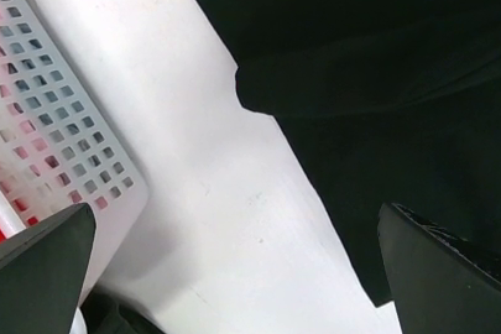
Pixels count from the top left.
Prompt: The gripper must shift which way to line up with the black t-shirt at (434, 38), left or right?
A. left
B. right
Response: B

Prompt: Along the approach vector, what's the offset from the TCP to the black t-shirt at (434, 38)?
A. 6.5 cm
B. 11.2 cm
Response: A

